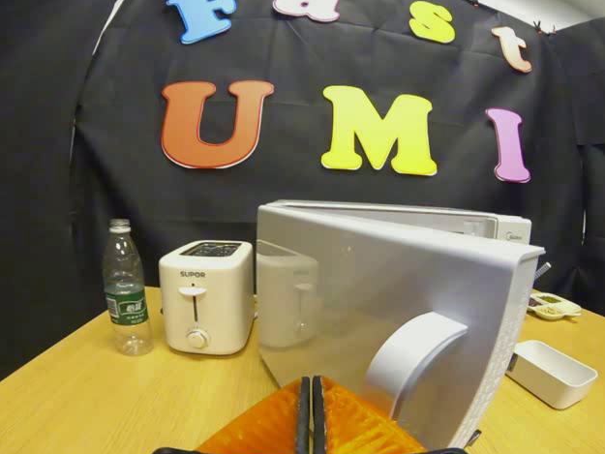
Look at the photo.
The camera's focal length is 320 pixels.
What's the camera depth reading for the surface at x=325, y=405?
[A] 0.170 m
[B] 0.108 m
Answer: [B] 0.108 m
What's nearer the camera in this picture, the surface at x=97, y=164 or the surface at x=477, y=219?
[A] the surface at x=97, y=164
[B] the surface at x=477, y=219
Answer: [B] the surface at x=477, y=219
how far is the surface at x=477, y=219 from the surface at x=290, y=448 in real life
[A] 0.873 m
[B] 0.185 m
[C] 0.402 m
Answer: [C] 0.402 m
Which of the surface at x=290, y=448 and the surface at x=85, y=401 is the camera farther from?
[A] the surface at x=290, y=448
[B] the surface at x=85, y=401
Answer: [B] the surface at x=85, y=401
Has the surface at x=216, y=259 got more than 0.62 m of space between it and the camera?
[A] No
[B] Yes
Answer: [A] No
